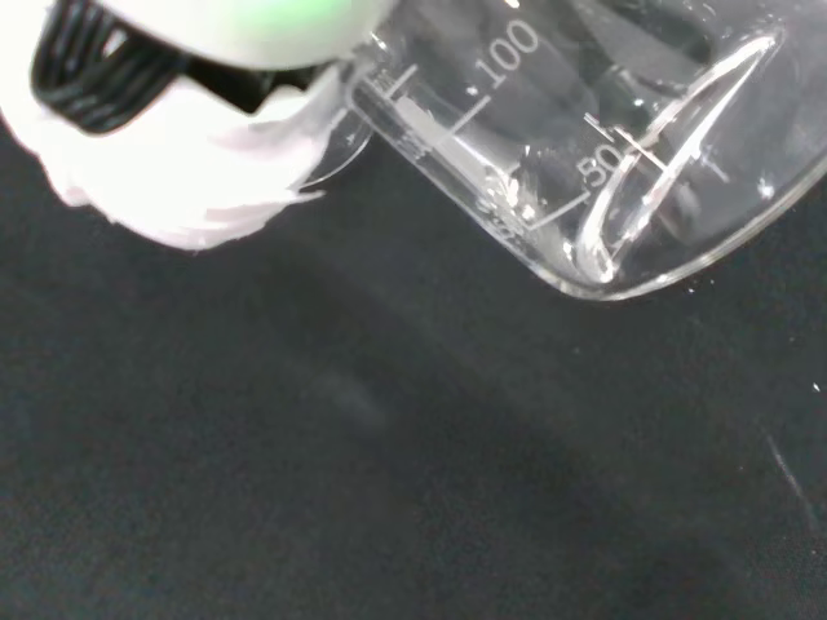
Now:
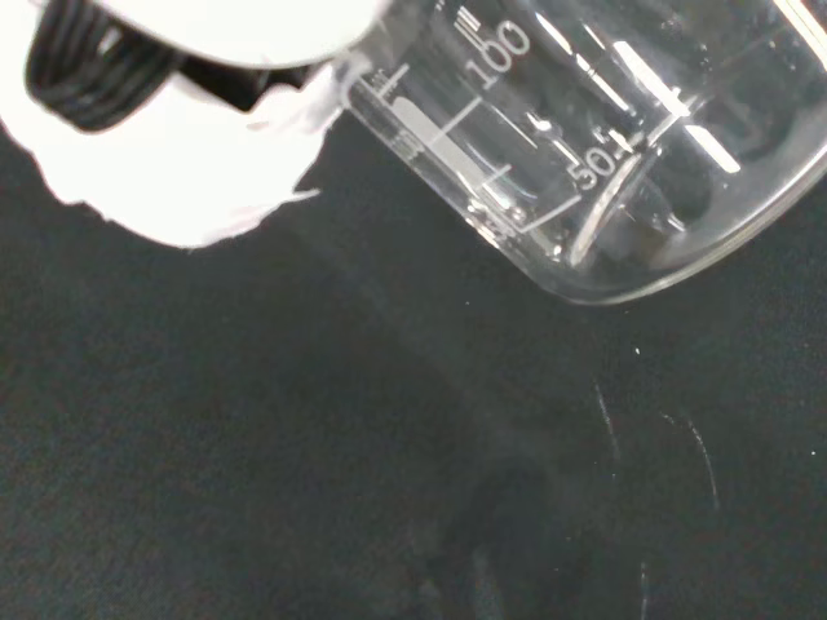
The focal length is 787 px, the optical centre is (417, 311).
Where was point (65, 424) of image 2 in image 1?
[140, 524]
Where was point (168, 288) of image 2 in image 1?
[243, 371]
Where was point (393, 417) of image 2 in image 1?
[502, 495]
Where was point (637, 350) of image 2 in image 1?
[818, 387]
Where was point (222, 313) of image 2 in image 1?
[299, 390]
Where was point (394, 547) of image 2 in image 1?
out of view
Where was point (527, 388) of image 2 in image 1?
[672, 447]
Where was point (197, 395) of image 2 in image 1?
[275, 484]
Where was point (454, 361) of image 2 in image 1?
[570, 421]
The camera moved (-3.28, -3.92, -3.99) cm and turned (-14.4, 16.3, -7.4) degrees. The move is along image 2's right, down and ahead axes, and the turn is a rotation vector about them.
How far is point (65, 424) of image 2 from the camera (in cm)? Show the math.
In image 1: (140, 524)
Lens distortion: small
Without the rotation = (140, 524) rotated by (14.4, -16.3, 7.4) degrees = (-150, 280)
Disparity in x = -150 - 65 = -215 px
Pixels from centre = -150 - 417 = -567 px
Depth = (focal length * move right - pixels from centre * move ahead) / disparity = (787 * (-3.28) - (-567) * (-3.99)) / (-215) = (-2581.36 - 2262.33) / (-215) = -4843.69 / (-215) = 22.5 cm
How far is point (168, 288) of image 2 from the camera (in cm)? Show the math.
In image 1: (243, 371)
Lens distortion: small
Without the rotation = (243, 371) rotated by (14.4, -16.3, 7.4) degrees = (-15, 124)
Disparity in x = -15 - 168 = -183 px
Pixels from centre = -15 - 417 = -432 px
Depth = (focal length * move right - pixels from centre * move ahead) / disparity = (787 * (-3.28) - (-432) * (-3.99)) / (-183) = (-2581.36 - 1723.68) / (-183) = -4305.04 / (-183) = 23.5 cm
